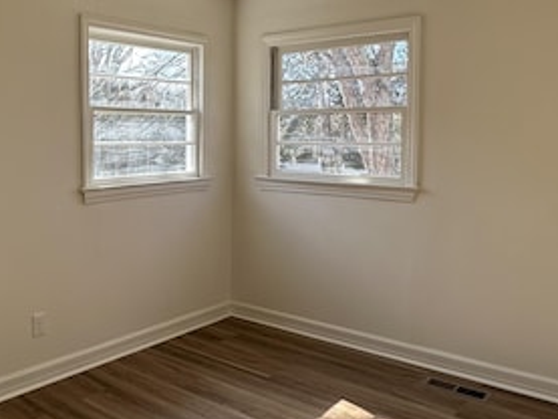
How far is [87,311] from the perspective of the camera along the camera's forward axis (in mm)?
3568

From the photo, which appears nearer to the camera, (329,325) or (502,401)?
(502,401)

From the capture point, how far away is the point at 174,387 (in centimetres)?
341

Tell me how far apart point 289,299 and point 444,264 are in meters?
1.15

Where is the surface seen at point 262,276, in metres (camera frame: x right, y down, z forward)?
(-0.14, 0.50, 4.56)

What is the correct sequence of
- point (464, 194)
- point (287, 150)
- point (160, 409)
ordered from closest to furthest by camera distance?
point (160, 409), point (464, 194), point (287, 150)

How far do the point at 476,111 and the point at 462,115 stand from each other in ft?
0.26

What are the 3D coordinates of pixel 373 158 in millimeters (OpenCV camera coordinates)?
(583, -334, 4027)

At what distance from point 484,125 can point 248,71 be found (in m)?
1.70

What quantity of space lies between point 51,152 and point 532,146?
260 centimetres

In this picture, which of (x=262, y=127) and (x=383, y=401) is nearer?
(x=383, y=401)

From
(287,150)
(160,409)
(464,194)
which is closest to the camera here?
(160,409)

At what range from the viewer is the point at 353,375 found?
372 centimetres

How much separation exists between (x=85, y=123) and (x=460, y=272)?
92.3 inches

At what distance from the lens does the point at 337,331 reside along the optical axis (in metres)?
4.24

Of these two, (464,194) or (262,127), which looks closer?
(464,194)

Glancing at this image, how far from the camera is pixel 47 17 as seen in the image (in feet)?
10.3

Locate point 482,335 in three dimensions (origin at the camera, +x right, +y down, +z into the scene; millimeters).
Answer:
(1129, 711, 3727)

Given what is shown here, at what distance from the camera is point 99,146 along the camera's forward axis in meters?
3.61

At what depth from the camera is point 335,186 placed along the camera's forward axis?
4.12m

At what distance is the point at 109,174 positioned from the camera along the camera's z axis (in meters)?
3.70

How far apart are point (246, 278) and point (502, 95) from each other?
2177 mm

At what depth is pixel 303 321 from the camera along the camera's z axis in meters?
4.39
